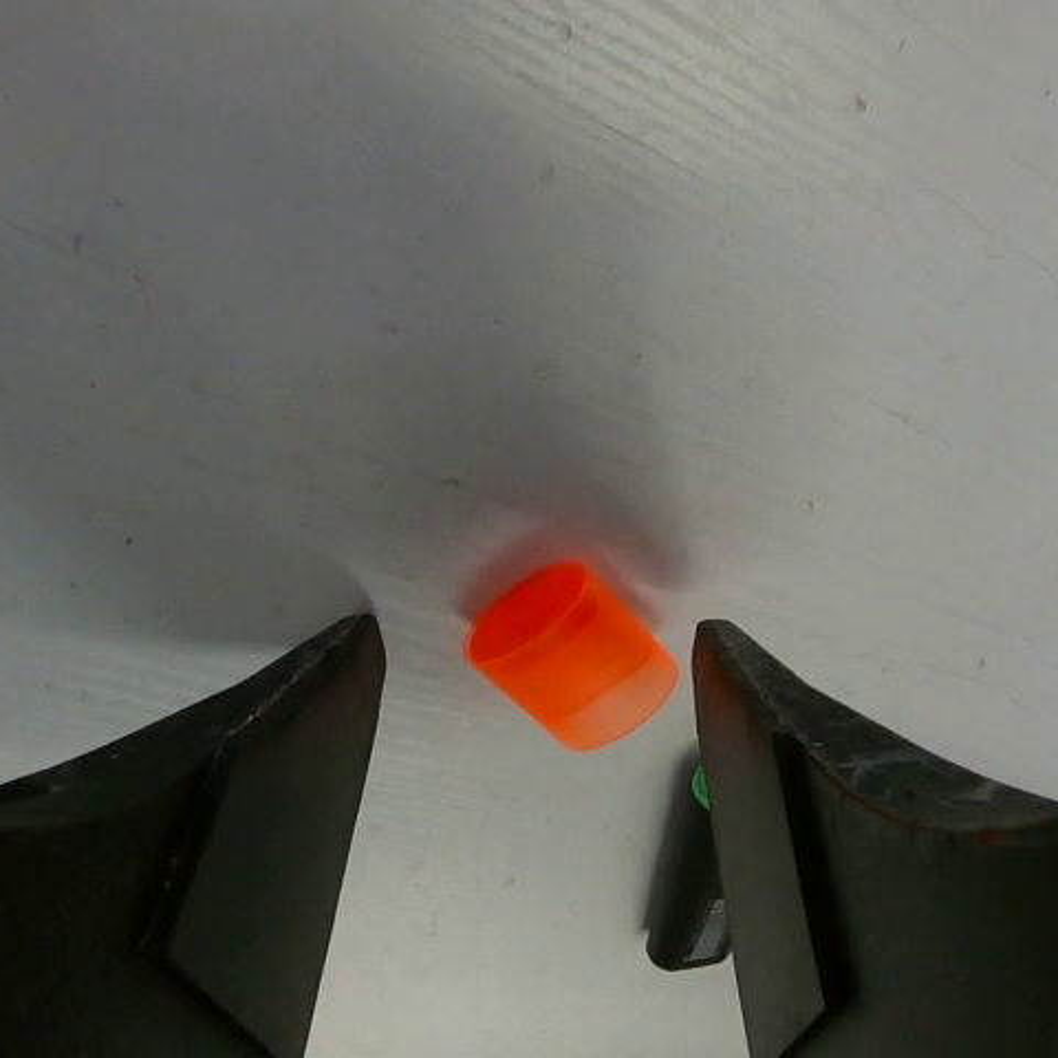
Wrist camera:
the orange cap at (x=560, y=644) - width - 3 cm
